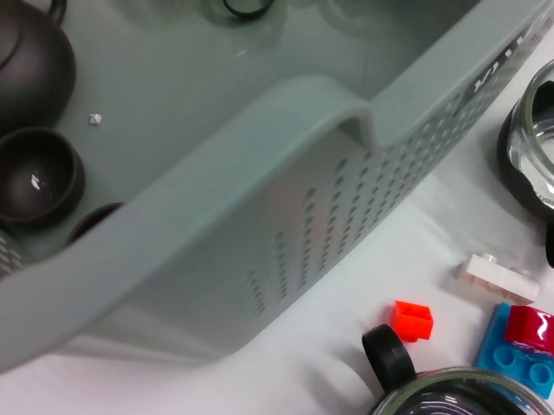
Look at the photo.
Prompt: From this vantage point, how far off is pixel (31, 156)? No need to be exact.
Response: 27 centimetres

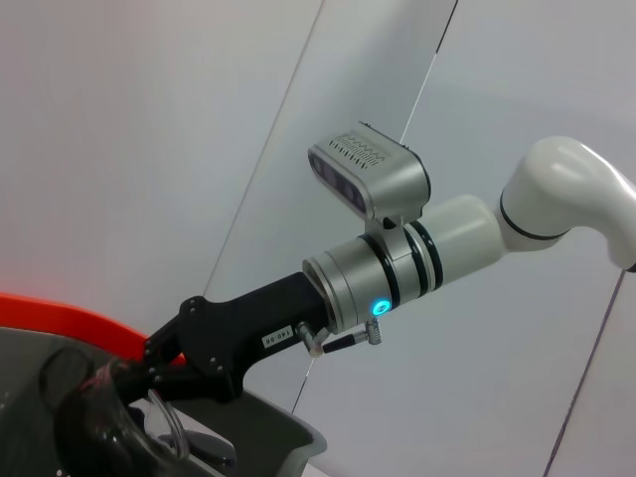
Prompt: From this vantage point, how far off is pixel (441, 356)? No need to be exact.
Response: 92 centimetres

